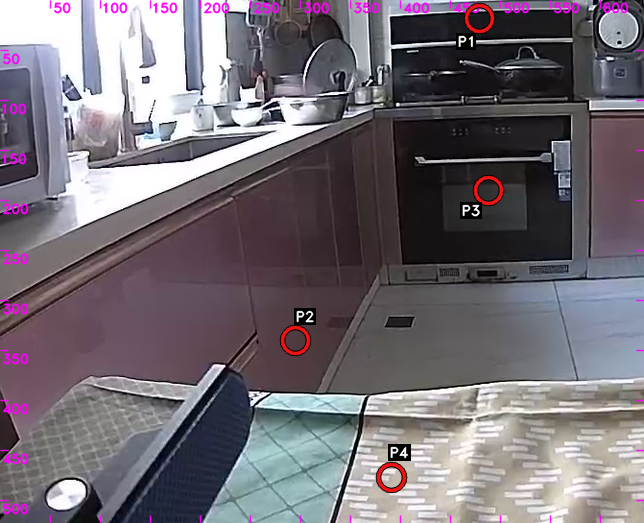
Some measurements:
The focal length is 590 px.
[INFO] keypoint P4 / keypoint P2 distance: 1.226 m
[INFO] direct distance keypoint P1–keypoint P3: 0.881 m
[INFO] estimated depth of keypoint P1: 2.605 m
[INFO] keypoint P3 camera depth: 2.450 m
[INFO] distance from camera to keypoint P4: 0.360 m
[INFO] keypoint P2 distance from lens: 1.578 m
